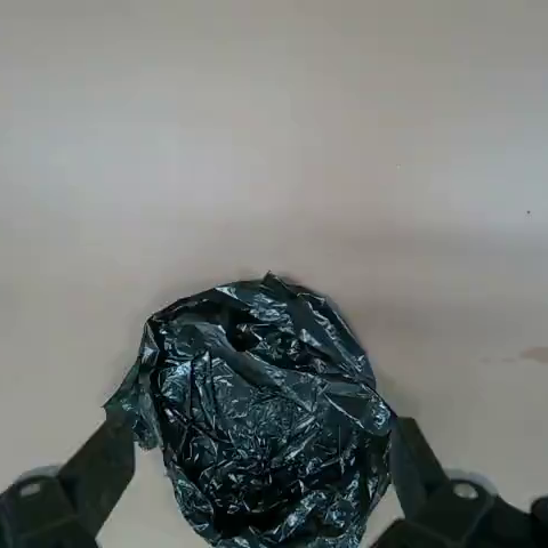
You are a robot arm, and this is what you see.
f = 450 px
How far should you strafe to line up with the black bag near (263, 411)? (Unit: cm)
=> left 3 cm
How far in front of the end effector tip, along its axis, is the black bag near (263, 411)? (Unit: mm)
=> 408 mm
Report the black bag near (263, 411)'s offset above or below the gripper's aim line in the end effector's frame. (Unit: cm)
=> down 18 cm
